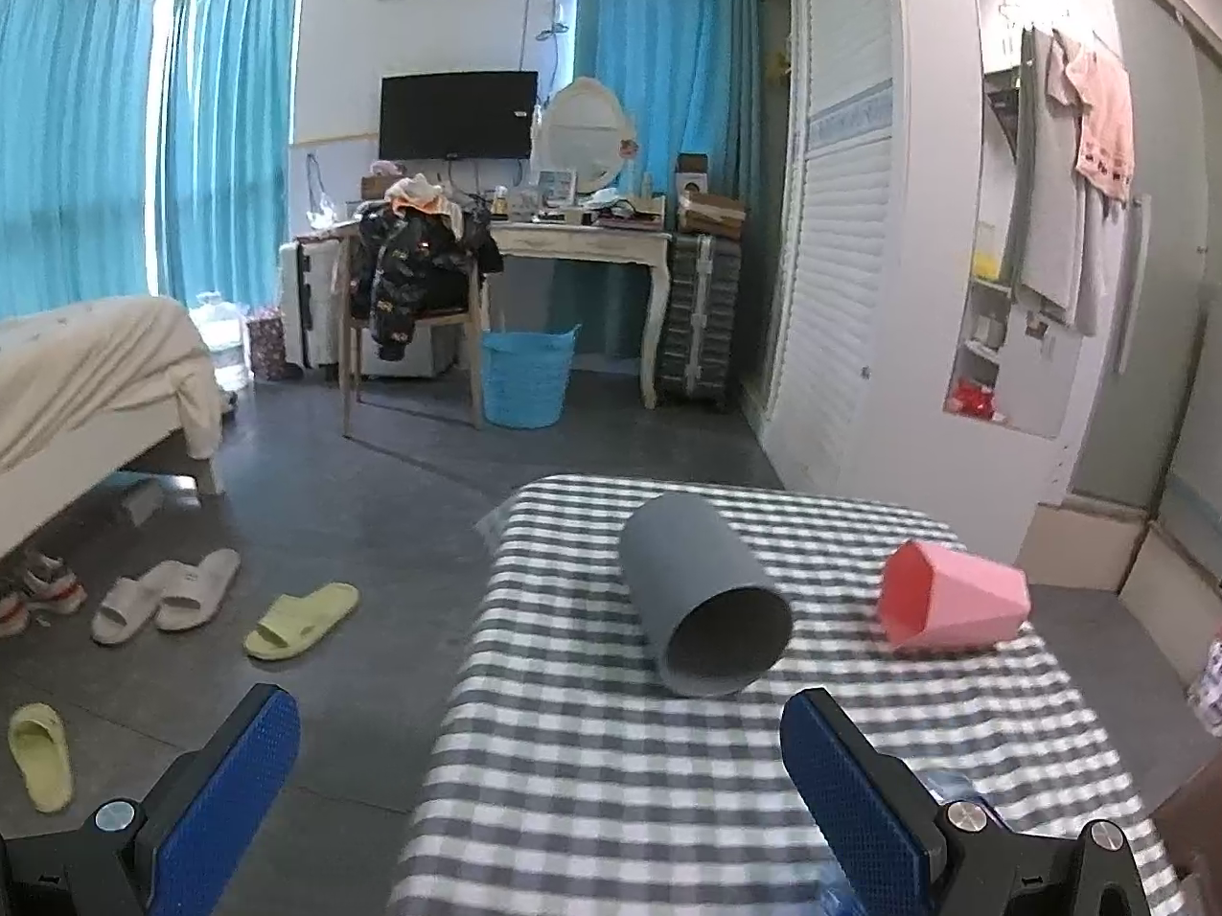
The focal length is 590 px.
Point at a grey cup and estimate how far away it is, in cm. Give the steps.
Pixel: (716, 622)
Opposite edges: (632, 514), (753, 680)
Apparent size = √((753 - 632)² + (680 - 514)²) = 205 px
Physical size ≈ 11.4 cm
Distance from the camera = focal length × physical size / apparent size = 590 × 11.4 / 205 = 32.8 cm
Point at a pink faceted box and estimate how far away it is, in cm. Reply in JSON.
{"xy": [940, 601], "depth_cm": 28.3}
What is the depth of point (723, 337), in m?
2.173
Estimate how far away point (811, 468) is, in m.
1.499
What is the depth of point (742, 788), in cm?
23.5
